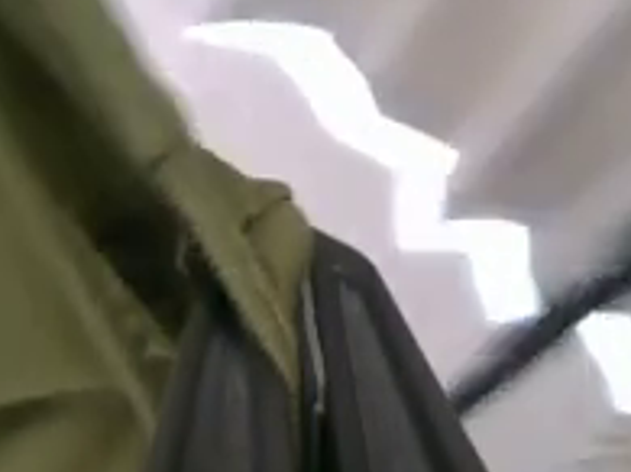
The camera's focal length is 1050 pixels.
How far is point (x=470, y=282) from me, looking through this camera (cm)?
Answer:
about 147.9 centimetres
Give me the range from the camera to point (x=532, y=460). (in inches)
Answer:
about 53.4 inches
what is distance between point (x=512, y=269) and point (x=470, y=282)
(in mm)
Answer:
about 72 millimetres
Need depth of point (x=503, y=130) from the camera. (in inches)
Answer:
about 56.0 inches
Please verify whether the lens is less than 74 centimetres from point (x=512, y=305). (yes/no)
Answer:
no
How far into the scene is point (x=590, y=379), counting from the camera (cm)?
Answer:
about 147.3 centimetres
